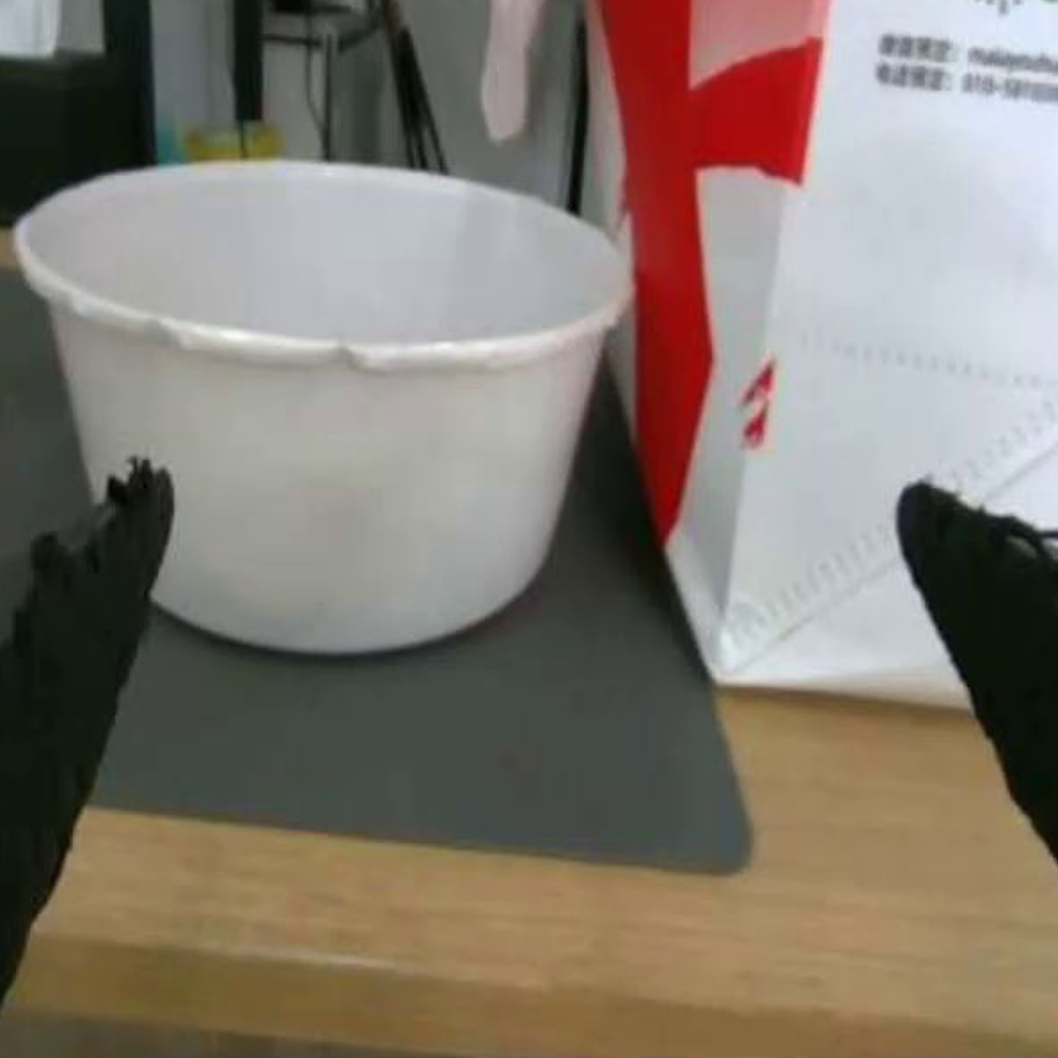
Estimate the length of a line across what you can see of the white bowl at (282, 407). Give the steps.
Physical size ~ 17.8 cm
Edge pixels: (70, 407), (588, 407)
Apparent size = 588 - 70 = 518 px
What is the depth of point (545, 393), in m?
0.281
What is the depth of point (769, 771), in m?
0.277
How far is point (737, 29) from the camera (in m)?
0.259
